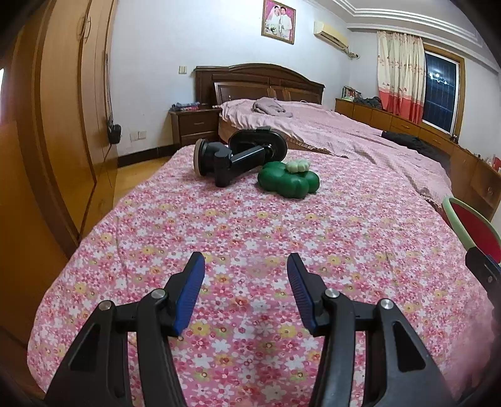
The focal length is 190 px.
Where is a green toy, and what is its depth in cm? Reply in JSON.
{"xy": [274, 177], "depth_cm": 27.1}
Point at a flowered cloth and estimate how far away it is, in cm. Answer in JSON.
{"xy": [366, 232], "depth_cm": 20.5}
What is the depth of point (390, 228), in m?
0.213
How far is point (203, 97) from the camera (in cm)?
182.2
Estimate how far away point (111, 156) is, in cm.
122.9
